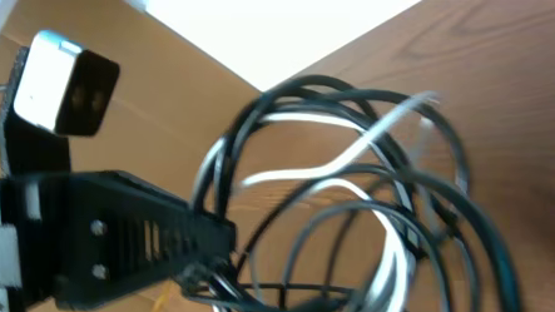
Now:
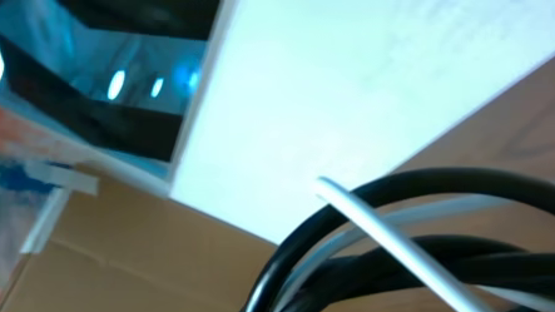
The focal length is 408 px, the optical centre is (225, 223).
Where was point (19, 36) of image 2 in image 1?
out of view
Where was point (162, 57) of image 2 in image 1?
out of view
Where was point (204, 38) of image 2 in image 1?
out of view
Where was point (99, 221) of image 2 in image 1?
[63, 22]
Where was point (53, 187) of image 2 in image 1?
out of view
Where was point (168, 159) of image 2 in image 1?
out of view
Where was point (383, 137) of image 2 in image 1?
out of view
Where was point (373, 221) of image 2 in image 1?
moved
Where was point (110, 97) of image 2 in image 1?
out of view
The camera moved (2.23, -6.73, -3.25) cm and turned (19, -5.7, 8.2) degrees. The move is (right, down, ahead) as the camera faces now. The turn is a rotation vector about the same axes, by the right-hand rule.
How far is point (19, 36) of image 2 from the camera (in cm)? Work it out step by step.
Match in image 1: out of view, so can't triangulate
Depth by eye ≈ 81.8 cm
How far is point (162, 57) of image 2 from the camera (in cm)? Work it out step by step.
Match in image 1: out of view, so can't triangulate
Depth by eye ≈ 72.7 cm
